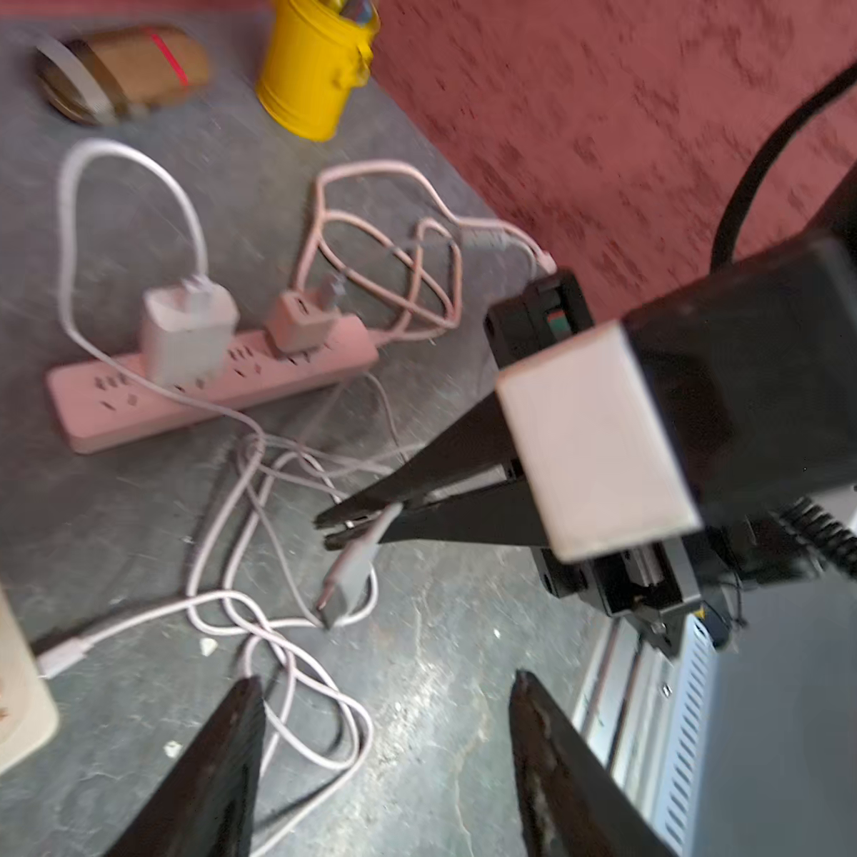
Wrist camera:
If you push the pink charger located at (x=303, y=323) sideways from its right side, as seen from the camera, does it move away from the gripper or toward the gripper?
Answer:
Away from the gripper.
After a horizontal flip of the picture, which one should I tell a viewer is the rightmost, the pink power strip or the pink charger located at (x=303, y=323)?
Answer:
The pink power strip.
If the pink power strip were pushed directly away from the centre of the photo, which way would it move in the image, right or left?
Answer:
Left.
If the image centre were the origin and the x-axis pointed left, would the white charger located at (x=187, y=335)'s x value be positive or negative?
Answer:
Positive.
